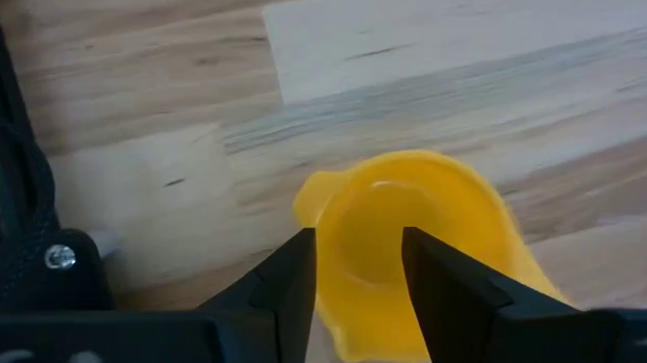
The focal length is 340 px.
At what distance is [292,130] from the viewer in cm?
14.7

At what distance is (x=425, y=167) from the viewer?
131 millimetres

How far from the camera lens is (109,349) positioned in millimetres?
37

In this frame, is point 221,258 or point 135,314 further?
point 221,258

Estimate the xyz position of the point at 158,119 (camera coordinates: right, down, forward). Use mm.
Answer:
(-72, -27, 148)

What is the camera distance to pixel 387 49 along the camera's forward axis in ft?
0.471

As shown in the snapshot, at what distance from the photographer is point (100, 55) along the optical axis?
146 millimetres

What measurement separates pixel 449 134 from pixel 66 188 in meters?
0.172

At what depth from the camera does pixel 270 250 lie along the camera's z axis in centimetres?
15.2

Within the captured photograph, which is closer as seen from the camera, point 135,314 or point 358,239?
point 135,314

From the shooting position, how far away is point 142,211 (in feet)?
0.497

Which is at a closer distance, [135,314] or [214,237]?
[135,314]

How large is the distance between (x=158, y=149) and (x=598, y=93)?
19.3cm

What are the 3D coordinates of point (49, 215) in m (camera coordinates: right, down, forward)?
(-0.108, 0.014, 0.133)

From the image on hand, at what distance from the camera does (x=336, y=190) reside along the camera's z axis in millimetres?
130

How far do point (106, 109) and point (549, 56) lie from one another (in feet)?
0.634

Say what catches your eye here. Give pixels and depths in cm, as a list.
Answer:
- yellow-orange cup (374, 233): 14.0 cm

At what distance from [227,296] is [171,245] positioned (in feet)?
0.338
